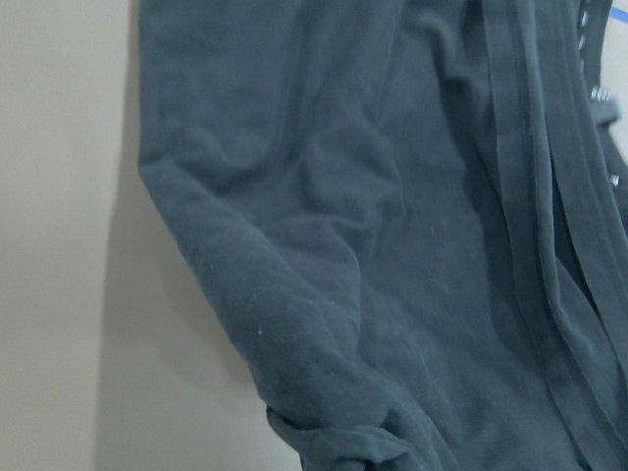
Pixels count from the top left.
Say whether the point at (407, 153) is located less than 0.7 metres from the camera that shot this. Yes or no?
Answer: yes
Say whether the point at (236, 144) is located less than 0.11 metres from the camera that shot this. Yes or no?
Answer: no
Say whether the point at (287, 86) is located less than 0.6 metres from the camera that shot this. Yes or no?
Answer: yes
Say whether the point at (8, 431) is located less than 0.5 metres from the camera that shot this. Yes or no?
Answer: yes
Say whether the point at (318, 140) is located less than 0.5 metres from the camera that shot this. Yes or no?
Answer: yes
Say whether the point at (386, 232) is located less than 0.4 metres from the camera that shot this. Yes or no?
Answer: yes
